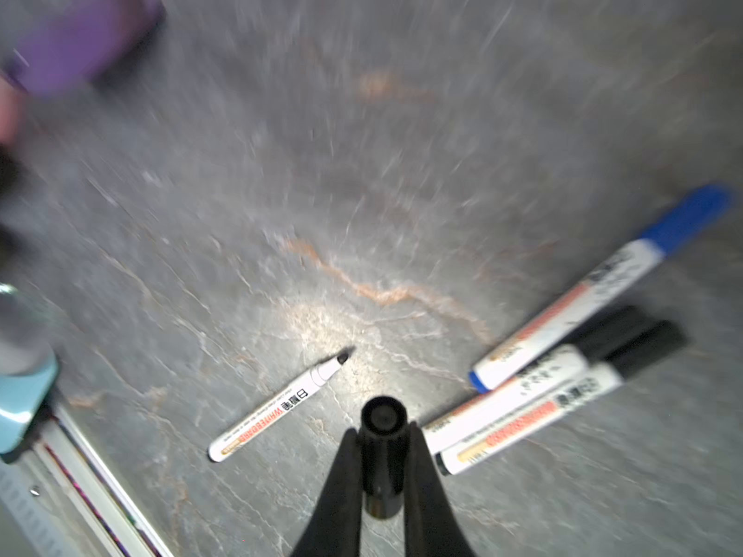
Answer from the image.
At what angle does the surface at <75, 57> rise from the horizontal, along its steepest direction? ~16°
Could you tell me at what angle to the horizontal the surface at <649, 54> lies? ~0°
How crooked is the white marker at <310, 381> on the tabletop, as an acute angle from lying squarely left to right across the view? ~37°
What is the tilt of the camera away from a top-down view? ~17°
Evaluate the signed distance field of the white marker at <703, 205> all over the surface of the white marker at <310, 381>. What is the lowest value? ~0.070 metres
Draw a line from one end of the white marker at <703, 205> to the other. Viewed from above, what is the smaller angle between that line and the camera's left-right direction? ~43°
